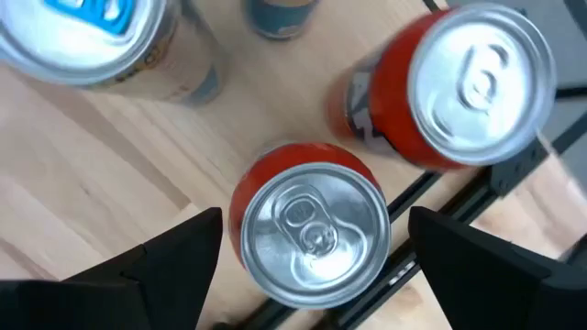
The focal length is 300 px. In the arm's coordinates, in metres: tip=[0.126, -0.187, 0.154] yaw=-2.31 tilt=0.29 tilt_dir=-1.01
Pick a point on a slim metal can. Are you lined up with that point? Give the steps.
Slim metal can: pixel (127, 47)
Spot straight below the gripper: (319, 217)
Gap right in the picture ≈ -0.058 m
Gap up in the picture ≈ 0.054 m
Picture right, in the arm's axes = (cos(yaw), sin(yaw)) = (cos(-2.31), sin(-2.31)) = (-0.674, -0.739)
Picture up, in the arm's axes = (-sin(yaw), cos(yaw)) = (0.739, -0.674)
Move = gap right · picture right + gap up · picture up = -0.058 · (-0.674, -0.739) + 0.054 · (0.739, -0.674) = (0.079, 0.006) m
Goal = tip + move = (0.126, -0.187) + (0.079, 0.006) = (0.205, -0.181) m
Length of the move = √(0.079² + 0.006²) = 0.079 m
Lined up (within 0.02 m)? 0.079 ≥ 0.02, so no
